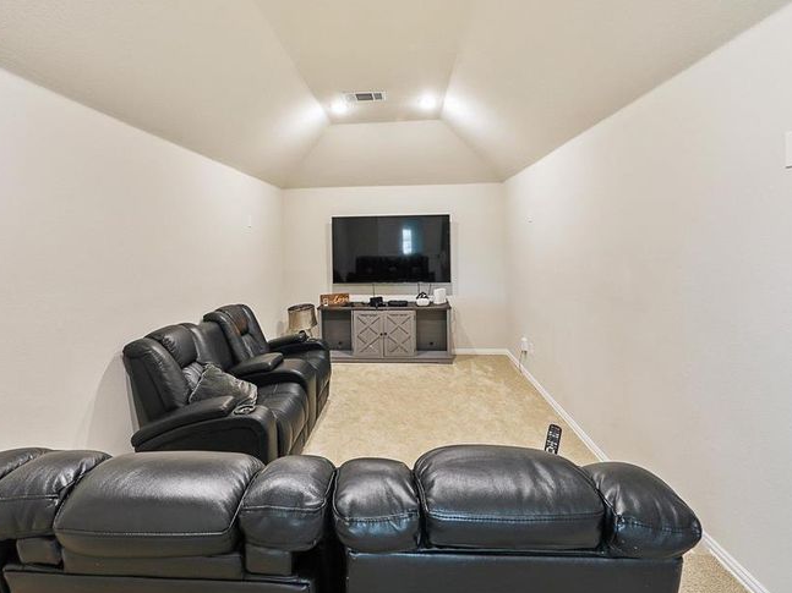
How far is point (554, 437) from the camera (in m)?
1.511
